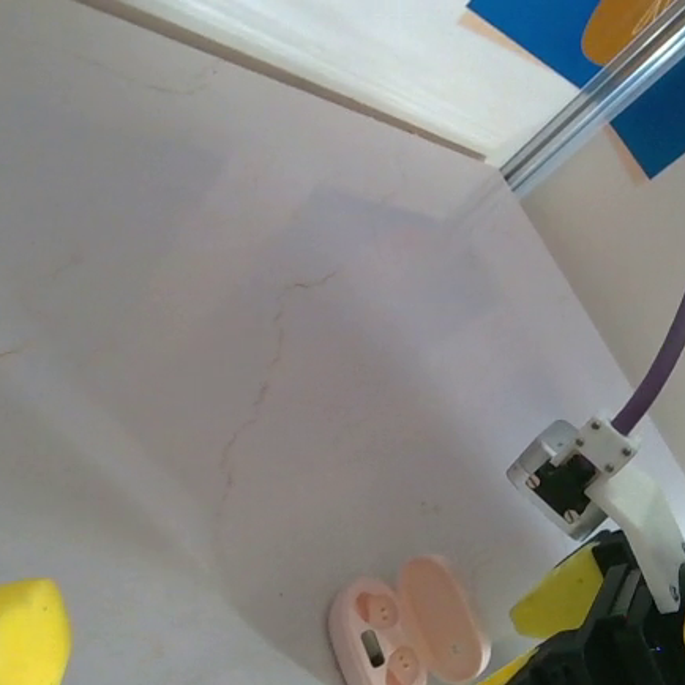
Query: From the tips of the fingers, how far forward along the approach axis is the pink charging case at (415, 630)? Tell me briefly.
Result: Something like 144 millimetres.
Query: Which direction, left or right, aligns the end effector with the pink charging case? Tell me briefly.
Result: Going by the photo, right.
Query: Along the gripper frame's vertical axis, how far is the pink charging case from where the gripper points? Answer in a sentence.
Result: Nudge it 164 millimetres down.
